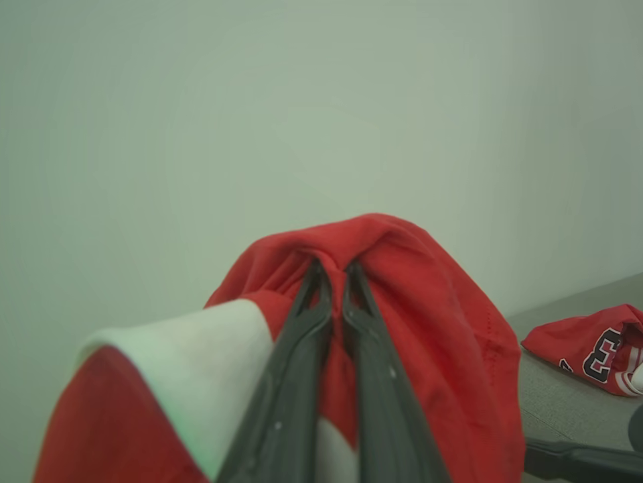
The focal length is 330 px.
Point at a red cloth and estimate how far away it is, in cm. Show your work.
Pixel: (600, 344)
Edge pixels: (585, 380), (624, 304)
Apparent size = sqrt((624 - 585)^2 + (380 - 304)^2) = 85 px
Actual size ≈ 12.8 cm
Depth = focal length * actual size / apparent size = 330 * 12.8 / 85 = 49.7 cm
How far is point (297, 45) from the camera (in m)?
0.54
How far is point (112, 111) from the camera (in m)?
0.45
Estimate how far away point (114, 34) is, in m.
0.43
